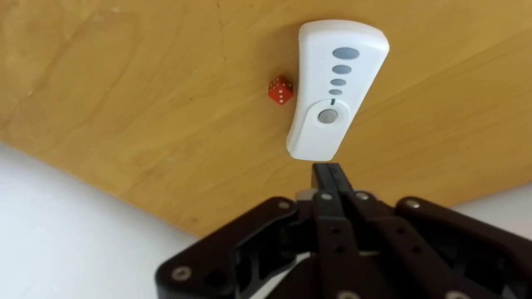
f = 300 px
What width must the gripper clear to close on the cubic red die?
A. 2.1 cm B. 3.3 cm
A
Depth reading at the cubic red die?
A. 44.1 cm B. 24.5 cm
B
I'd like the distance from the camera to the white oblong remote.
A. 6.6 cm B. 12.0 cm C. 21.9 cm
C
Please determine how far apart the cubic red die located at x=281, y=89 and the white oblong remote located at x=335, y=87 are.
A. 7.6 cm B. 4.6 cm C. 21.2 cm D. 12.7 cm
B
